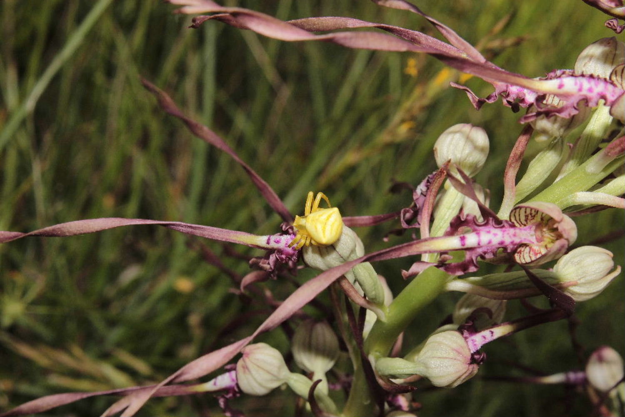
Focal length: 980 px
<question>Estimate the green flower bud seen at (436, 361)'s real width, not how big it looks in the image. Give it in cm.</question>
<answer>around 0.7cm</answer>
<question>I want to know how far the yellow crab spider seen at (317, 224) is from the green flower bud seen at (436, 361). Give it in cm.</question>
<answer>around 2.5cm</answer>
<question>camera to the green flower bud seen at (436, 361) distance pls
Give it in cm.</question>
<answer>around 13.2cm</answer>
